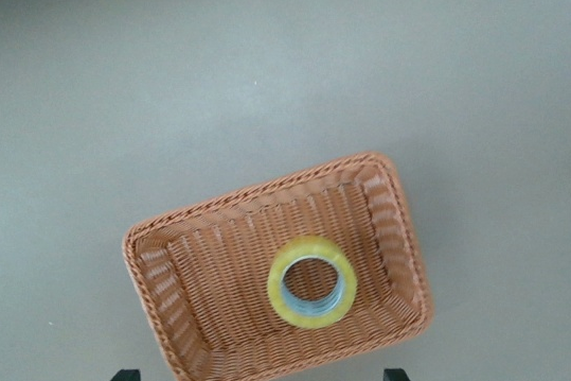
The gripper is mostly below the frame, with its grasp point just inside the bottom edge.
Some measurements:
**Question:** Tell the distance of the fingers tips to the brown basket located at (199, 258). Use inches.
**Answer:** 16 inches

